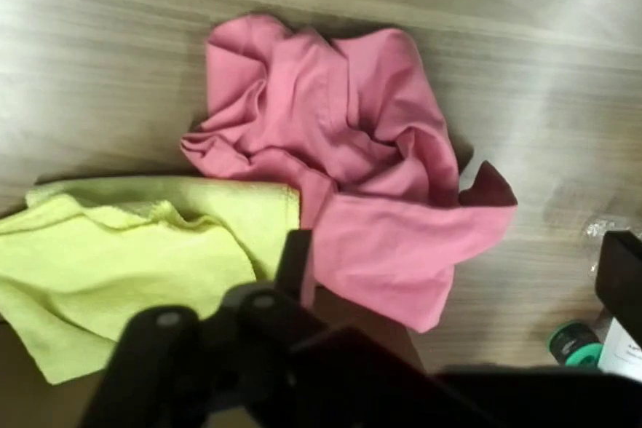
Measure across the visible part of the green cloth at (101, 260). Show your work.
Actual span ≈ 17.4 cm
Edges: (0, 311), (261, 182)
Apparent span = √((261 − 0)² + (311 − 182)²) = 291 px
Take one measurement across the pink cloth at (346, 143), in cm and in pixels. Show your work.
Actual span ≈ 20.6 cm
Edges: (221, 25), (469, 258)
Apparent span = √((469 − 221)² + (258 − 25)²) = 340 px
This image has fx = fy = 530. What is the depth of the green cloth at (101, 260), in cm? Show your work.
Depth = focal length × actual span ÷ apparent span = 530 × 17.4 ÷ 291 = 31.7 cm
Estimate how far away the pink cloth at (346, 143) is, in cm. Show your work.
Depth = focal length × actual span ÷ apparent span = 530 × 20.6 ÷ 340 = 32.1 cm
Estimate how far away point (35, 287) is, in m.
0.332
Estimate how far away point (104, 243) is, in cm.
32.2
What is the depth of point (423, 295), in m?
0.360
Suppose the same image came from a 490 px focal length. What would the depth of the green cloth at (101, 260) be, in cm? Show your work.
Depth = focal length × actual span ÷ apparent span = 490 × 17.4 ÷ 291 = 29.3 cm
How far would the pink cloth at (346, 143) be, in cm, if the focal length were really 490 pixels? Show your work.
Depth = focal length × actual span ÷ apparent span = 490 × 20.6 ÷ 340 = 29.7 cm
